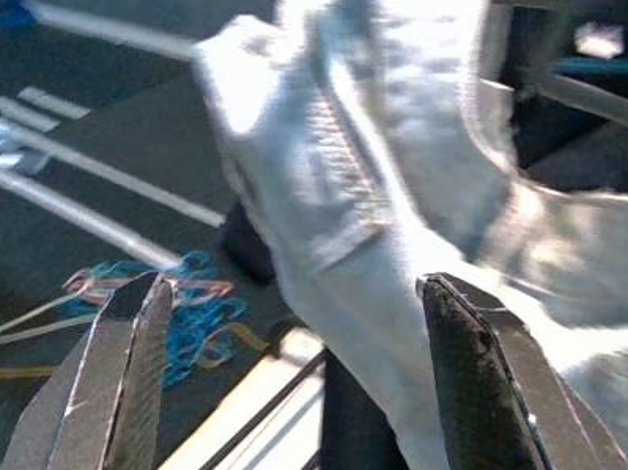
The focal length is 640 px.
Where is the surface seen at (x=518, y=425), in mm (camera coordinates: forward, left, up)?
(78, -24, -22)

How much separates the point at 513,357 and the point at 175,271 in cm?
125.5

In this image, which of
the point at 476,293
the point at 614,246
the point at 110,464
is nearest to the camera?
the point at 110,464

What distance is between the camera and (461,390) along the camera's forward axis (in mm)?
93

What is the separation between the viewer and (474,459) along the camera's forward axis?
0.088 meters

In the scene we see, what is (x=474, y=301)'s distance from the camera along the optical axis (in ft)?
0.312

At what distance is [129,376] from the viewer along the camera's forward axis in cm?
8.0

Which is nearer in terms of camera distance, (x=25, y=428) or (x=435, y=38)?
(x=25, y=428)

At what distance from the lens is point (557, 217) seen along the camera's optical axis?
0.736 feet

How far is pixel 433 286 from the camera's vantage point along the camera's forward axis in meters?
0.105

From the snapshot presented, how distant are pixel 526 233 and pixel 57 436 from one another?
7.42 inches

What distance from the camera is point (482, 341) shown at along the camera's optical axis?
89mm

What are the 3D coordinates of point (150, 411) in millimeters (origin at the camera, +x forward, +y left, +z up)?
(91, 24, -25)

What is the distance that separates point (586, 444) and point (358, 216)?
0.499 ft

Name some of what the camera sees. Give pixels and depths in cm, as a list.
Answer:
- denim (411,148): 22.7 cm

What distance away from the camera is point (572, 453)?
0.238 ft

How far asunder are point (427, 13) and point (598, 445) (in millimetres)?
183
